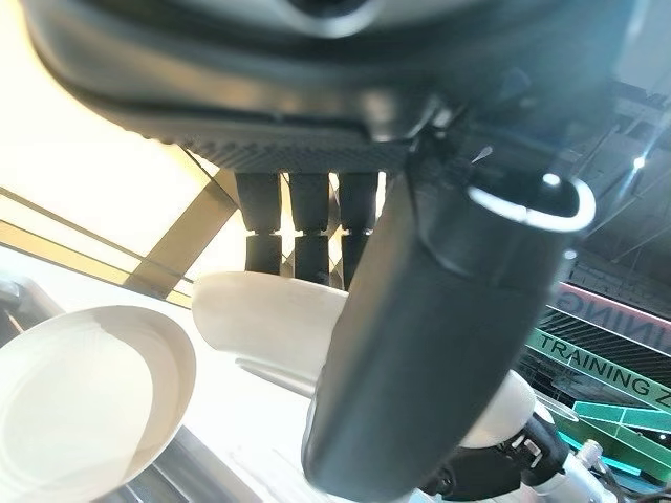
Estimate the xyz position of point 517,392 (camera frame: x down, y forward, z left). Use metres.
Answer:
(0.043, 0.110, -0.057)

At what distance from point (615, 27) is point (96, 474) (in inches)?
15.78

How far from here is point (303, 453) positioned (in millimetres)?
86

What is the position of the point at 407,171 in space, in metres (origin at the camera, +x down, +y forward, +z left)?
(-0.017, 0.057, -0.010)

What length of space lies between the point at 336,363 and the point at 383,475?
0.03 m

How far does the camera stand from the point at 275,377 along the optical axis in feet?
0.33

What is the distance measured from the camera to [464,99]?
0.158 ft

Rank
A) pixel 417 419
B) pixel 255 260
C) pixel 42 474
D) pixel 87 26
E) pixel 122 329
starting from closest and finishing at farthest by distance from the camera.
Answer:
pixel 87 26, pixel 417 419, pixel 255 260, pixel 42 474, pixel 122 329

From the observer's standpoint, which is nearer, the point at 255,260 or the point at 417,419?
the point at 417,419

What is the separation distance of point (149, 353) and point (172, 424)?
9.0cm

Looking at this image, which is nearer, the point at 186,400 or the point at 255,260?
the point at 255,260

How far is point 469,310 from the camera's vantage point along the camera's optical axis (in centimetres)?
5.3

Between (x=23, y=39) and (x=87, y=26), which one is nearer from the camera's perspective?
(x=87, y=26)

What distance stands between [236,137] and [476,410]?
0.07 meters

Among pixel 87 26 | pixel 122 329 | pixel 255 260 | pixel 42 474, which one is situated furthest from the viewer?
pixel 122 329

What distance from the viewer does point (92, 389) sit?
0.32 m

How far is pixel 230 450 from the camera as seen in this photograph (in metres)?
0.31

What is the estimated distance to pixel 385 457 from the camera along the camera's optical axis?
6.8 cm

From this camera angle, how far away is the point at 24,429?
0.914ft

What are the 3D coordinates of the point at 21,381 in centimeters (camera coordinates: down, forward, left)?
(10.9, 30.0, 30.9)

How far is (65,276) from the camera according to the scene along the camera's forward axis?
19.63 inches

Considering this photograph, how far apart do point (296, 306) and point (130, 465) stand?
30.6 cm
